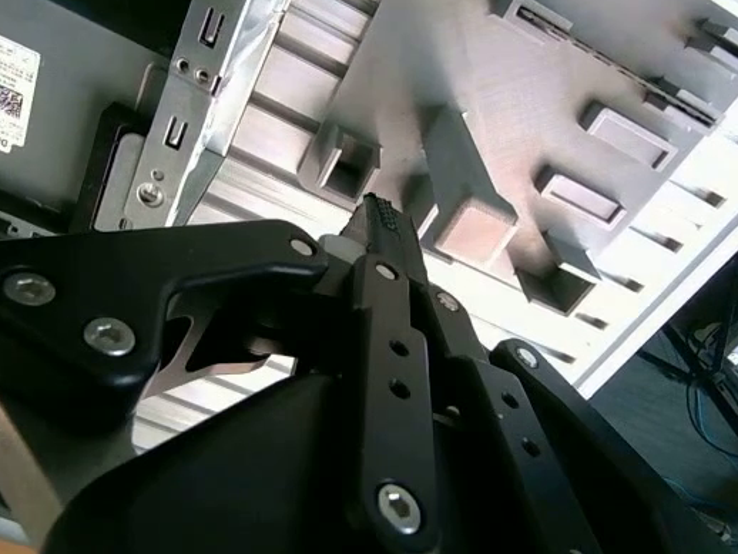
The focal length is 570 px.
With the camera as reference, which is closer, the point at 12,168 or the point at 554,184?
the point at 12,168

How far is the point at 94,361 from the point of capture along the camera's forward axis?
71 millimetres

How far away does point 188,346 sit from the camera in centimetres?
10.3

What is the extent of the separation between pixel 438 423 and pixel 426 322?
30 millimetres

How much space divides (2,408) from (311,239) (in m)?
0.066

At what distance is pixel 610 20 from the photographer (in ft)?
1.056

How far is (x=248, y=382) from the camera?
1.568 feet

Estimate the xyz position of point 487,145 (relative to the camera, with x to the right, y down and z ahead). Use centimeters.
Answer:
(7.6, -8.4, 36.2)

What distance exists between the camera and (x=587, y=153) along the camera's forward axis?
0.365m

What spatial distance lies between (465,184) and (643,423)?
161.3 cm

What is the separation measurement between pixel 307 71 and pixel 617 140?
195mm

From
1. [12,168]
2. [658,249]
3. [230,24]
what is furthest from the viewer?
[658,249]

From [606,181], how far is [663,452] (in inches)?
62.77

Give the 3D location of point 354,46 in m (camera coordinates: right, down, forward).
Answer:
(-0.009, -0.138, 0.335)

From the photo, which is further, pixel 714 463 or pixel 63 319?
pixel 714 463

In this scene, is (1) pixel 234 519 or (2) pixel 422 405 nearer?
(1) pixel 234 519

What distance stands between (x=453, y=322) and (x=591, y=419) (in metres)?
0.033

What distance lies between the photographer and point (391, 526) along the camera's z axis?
0.064 meters

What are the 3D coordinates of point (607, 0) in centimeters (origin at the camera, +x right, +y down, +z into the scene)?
(13.3, -15.4, 31.7)

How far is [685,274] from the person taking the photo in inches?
16.72

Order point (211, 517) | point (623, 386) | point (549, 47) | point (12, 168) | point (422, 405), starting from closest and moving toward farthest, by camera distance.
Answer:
point (211, 517) → point (422, 405) → point (12, 168) → point (549, 47) → point (623, 386)

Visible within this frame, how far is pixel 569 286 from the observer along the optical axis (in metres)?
0.395

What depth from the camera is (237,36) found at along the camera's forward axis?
0.172 m
